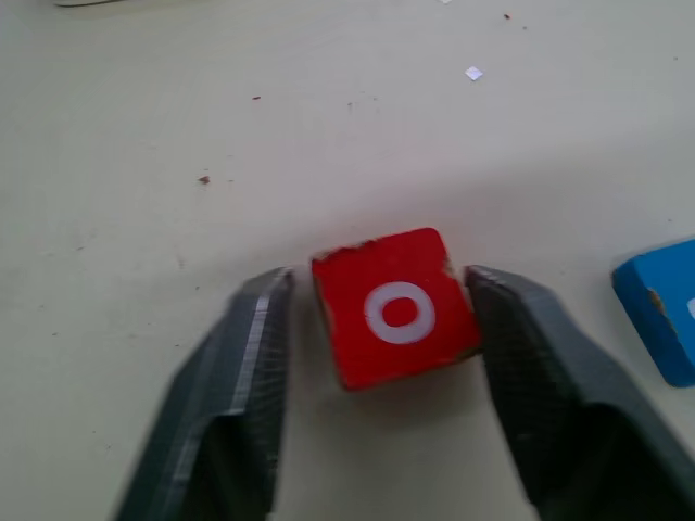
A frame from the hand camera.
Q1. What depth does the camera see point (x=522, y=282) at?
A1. Somewhere near 0.087 meters.

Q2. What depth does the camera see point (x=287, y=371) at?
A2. Somewhere near 0.100 meters.

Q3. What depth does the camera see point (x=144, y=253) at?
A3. Somewhere near 0.113 meters.

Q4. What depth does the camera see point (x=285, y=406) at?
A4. Somewhere near 0.096 meters.

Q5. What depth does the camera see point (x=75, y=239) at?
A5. Somewhere near 0.114 meters.

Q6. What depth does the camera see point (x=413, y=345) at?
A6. Somewhere near 0.093 meters.

